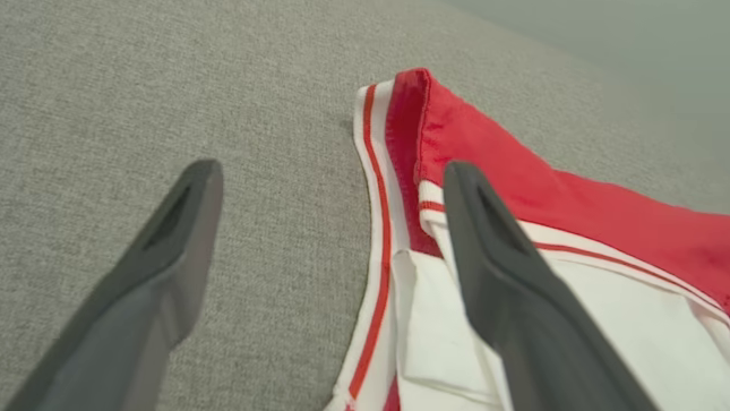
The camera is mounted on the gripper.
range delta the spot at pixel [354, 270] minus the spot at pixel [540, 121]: -12.8 cm
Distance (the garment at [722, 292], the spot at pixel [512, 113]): 13.1 cm
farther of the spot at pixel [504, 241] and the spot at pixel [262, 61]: the spot at pixel [262, 61]
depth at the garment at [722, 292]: 26.9 cm
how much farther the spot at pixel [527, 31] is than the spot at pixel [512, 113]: 42.4 cm
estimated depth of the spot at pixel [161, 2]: 23.7 cm
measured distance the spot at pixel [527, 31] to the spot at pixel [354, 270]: 64.1 cm
